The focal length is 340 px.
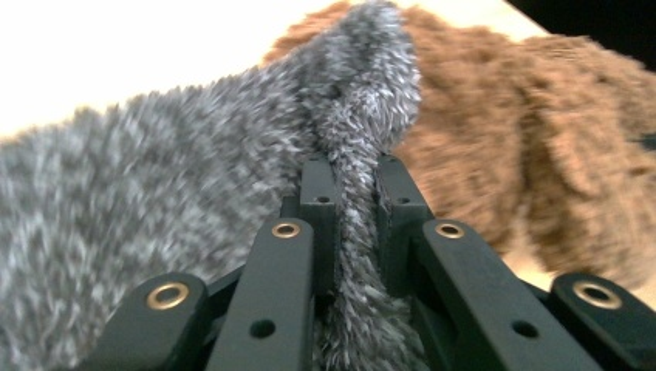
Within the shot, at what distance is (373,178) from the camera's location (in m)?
0.098

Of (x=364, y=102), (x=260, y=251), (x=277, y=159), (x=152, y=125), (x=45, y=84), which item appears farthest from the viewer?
(x=45, y=84)

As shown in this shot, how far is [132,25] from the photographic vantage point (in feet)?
0.912

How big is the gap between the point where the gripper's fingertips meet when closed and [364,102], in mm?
24

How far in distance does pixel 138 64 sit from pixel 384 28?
0.221m

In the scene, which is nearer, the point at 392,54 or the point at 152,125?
the point at 392,54

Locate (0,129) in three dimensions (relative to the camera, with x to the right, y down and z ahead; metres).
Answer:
(-0.195, -0.034, 0.199)

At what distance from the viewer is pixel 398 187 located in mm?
88

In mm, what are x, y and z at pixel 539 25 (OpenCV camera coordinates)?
(333, -254, 526)

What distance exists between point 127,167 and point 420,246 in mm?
133

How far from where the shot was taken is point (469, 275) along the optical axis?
6.1 centimetres

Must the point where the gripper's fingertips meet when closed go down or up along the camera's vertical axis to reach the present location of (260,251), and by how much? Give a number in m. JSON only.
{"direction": "down", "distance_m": 0.018}

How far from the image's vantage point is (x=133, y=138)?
0.150 metres

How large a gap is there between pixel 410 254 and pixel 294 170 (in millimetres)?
62

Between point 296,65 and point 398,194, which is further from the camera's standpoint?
point 296,65

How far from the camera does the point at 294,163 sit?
0.421 feet

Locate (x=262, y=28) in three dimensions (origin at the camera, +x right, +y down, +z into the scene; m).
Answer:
(-0.062, -0.149, 0.317)

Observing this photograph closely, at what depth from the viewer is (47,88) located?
0.225 metres

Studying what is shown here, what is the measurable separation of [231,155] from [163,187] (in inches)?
1.32

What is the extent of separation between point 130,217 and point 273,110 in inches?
2.95

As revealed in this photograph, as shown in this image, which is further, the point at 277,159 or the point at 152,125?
the point at 152,125

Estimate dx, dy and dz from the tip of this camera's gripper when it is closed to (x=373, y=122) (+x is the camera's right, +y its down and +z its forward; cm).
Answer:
(1.0, -1.6, 0.2)

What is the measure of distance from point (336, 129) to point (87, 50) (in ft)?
0.809

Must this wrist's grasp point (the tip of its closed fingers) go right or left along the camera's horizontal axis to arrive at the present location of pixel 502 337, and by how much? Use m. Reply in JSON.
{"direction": "right", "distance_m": 0.020}

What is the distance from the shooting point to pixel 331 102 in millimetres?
124

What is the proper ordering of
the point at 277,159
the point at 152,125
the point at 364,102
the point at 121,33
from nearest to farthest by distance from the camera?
the point at 364,102 → the point at 277,159 → the point at 152,125 → the point at 121,33

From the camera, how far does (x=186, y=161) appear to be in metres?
0.147
